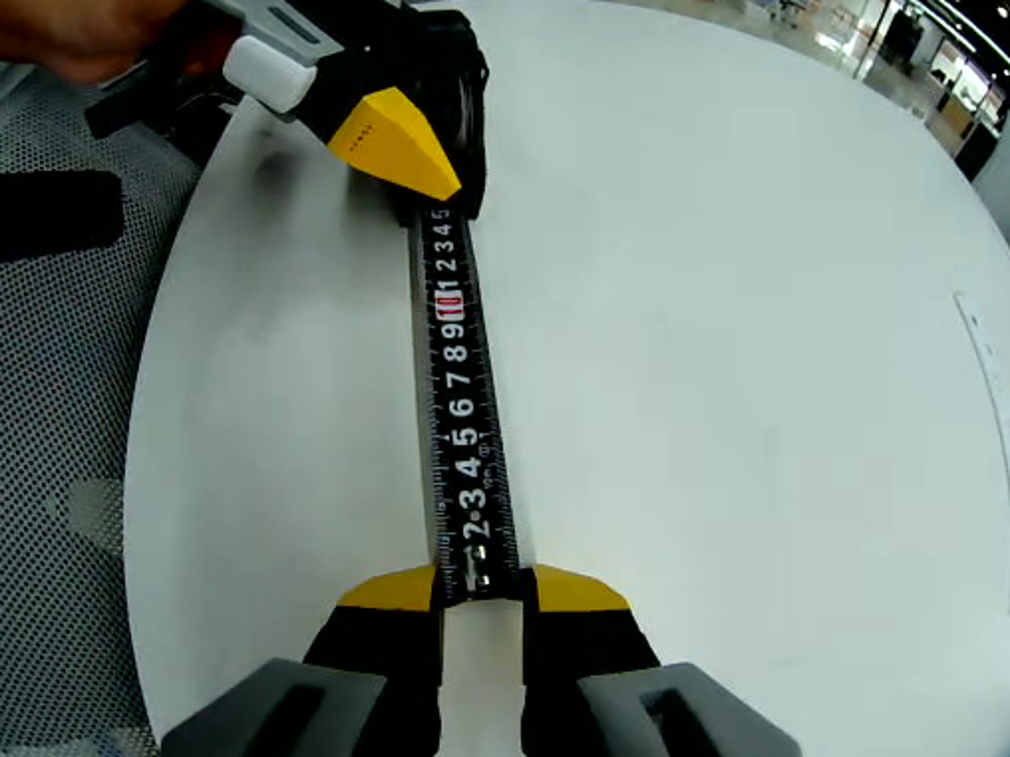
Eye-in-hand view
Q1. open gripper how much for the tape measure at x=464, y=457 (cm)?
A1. The real width of the tape measure at x=464, y=457 is roughly 2.3 cm.

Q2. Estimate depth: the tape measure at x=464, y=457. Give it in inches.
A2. The distance from the camera to the tape measure at x=464, y=457 is 4.8 in.

